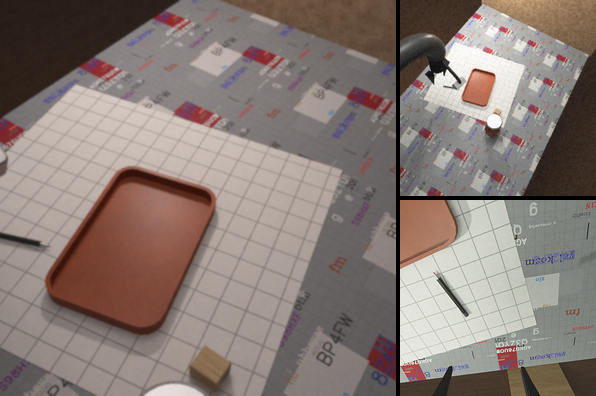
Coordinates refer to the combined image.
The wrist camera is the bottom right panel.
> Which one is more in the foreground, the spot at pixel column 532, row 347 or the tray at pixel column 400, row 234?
tray at pixel column 400, row 234
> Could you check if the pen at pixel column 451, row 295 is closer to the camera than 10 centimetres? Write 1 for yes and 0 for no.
0
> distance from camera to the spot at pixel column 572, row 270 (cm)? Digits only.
24.5
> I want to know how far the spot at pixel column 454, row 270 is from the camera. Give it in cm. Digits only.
22.8
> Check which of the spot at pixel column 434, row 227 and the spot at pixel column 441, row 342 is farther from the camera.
spot at pixel column 441, row 342
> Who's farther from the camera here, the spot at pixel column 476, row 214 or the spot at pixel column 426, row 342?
spot at pixel column 426, row 342
